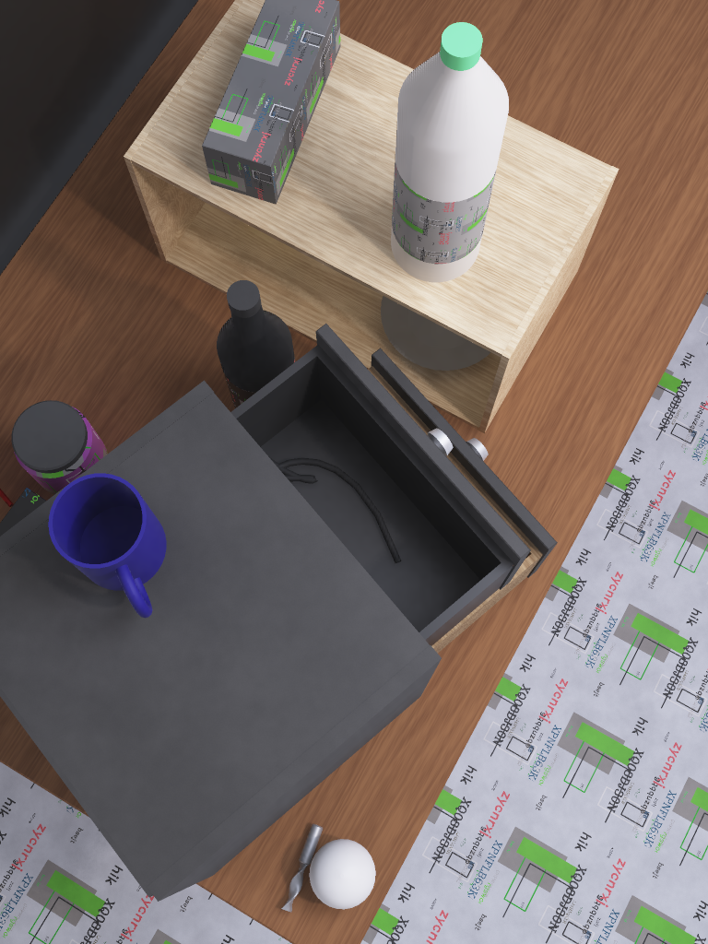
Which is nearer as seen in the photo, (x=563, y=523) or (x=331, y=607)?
(x=331, y=607)

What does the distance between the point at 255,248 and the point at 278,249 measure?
0.091ft

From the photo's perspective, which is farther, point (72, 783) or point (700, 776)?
point (700, 776)

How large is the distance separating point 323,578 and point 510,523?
0.29 metres

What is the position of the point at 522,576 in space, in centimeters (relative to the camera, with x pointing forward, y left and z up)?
(119.3, -17.5, -10.9)

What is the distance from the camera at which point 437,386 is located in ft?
4.35

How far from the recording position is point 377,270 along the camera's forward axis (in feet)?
3.68

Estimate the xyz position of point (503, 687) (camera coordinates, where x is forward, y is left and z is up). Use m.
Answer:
(2.002, -0.262, -0.376)

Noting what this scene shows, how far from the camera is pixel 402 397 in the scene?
1187 mm

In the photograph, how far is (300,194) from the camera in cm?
114.6

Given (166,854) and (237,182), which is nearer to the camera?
(166,854)

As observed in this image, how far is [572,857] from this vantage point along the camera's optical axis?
75.70 inches

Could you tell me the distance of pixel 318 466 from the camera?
1118 mm

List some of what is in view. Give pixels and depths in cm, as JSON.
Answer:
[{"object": "jar", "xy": [55, 443], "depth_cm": 120.5}, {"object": "ball", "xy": [342, 874], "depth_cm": 112.1}]

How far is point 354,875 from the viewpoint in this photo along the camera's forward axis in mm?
1123

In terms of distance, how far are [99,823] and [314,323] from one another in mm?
663

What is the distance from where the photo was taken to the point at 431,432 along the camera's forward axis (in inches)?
41.23

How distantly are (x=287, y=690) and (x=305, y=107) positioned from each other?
57.9cm
